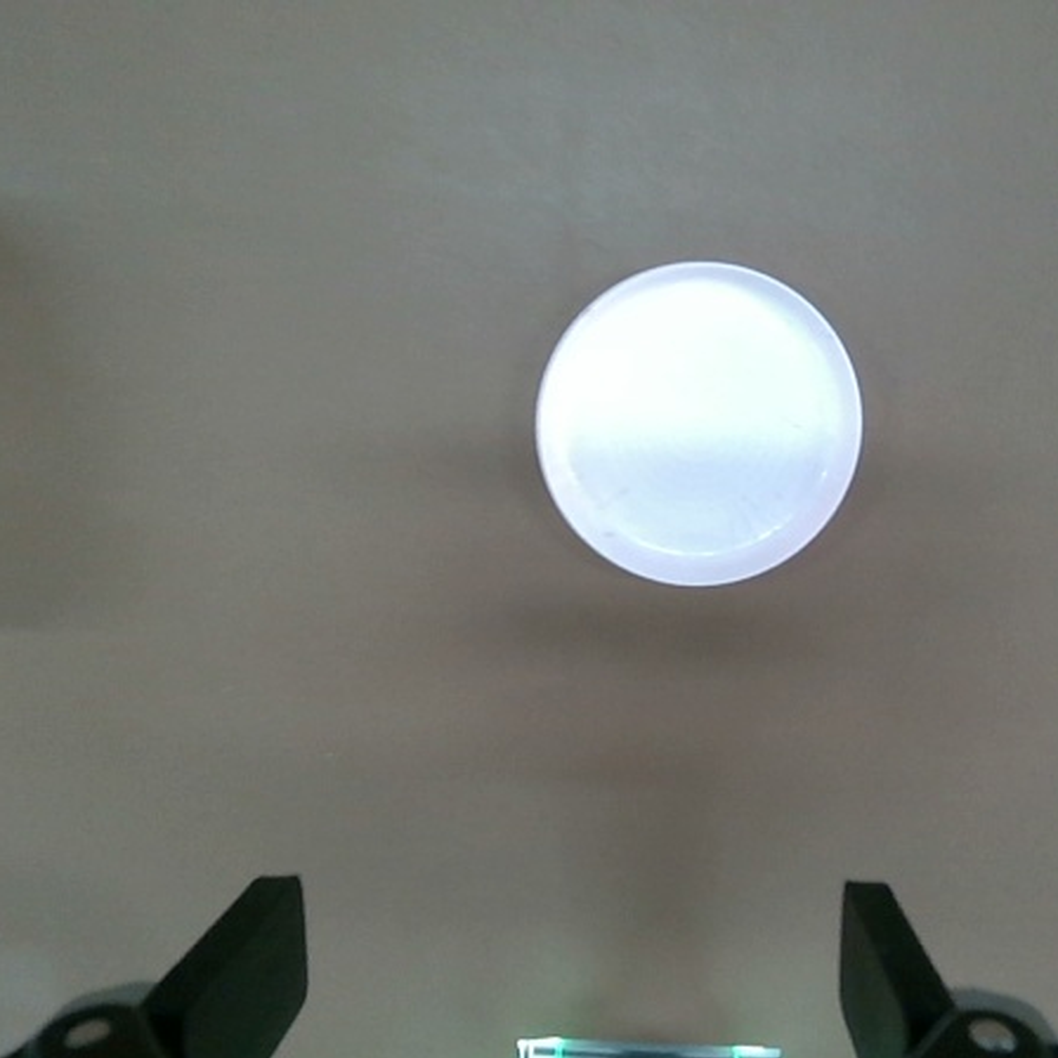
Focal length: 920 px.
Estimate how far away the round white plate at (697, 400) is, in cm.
52.1
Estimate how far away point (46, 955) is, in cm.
64.8
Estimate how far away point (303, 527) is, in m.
0.55
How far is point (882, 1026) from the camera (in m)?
0.12
